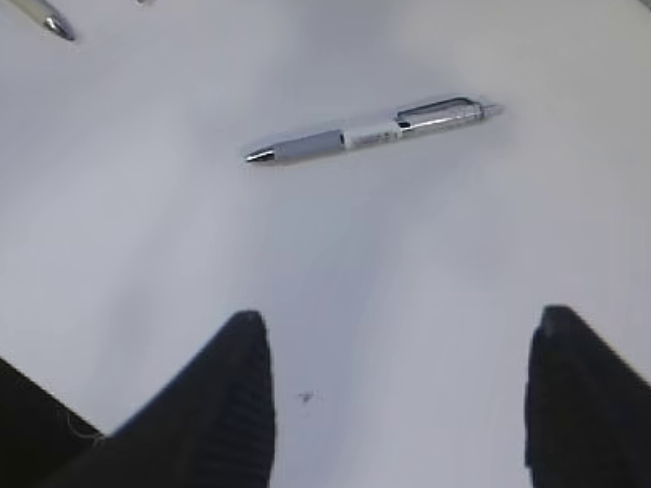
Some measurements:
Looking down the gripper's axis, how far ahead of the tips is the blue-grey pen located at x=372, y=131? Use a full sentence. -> The fingertips would draw level with the blue-grey pen located at x=372, y=131 after a forward move of 315 mm.
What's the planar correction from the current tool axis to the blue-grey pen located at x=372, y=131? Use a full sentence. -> The sideways and vertical offset from the gripper's axis to the blue-grey pen located at x=372, y=131 is 9 mm left and 94 mm down.
